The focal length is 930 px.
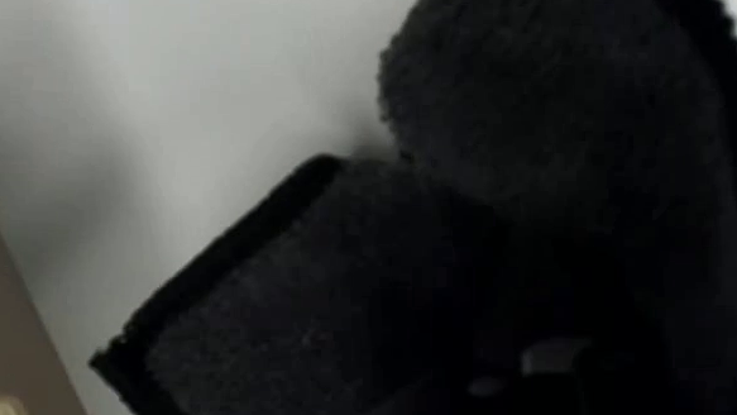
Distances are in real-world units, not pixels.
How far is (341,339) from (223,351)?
2.0 centimetres

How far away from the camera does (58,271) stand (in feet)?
0.68

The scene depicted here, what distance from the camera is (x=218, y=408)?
0.16 meters

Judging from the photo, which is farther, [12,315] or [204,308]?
[12,315]

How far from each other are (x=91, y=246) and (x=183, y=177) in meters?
0.03

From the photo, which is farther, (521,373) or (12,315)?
(12,315)

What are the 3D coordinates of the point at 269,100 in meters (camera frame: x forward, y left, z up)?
(0.201, 0.021, 0.023)

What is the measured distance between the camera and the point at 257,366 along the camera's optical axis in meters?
0.16

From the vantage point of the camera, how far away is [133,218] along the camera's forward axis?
0.673ft

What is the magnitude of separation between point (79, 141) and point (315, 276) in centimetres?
7.7

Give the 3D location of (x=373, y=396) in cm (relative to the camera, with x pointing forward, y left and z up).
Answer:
(15.3, -0.1, -3.1)

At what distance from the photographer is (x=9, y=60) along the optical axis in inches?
8.15

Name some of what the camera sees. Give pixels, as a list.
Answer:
- towel [565, 39]

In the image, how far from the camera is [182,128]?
20.3 centimetres

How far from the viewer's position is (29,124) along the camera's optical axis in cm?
20.7

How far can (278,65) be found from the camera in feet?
0.66

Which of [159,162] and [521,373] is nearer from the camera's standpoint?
[521,373]

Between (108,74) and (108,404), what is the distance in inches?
2.79
